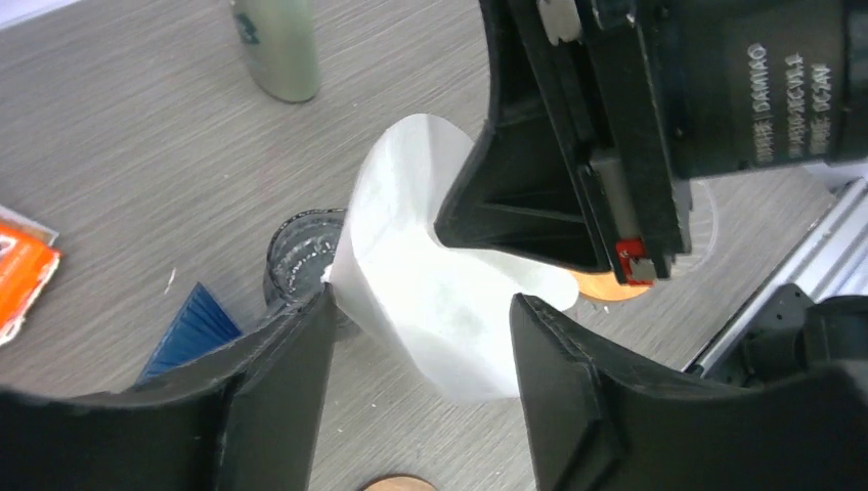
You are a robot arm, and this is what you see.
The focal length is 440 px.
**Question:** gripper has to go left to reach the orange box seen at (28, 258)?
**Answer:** yes

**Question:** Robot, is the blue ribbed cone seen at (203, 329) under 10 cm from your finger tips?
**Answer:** no

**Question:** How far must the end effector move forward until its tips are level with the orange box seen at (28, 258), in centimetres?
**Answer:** Still 13.8 cm.

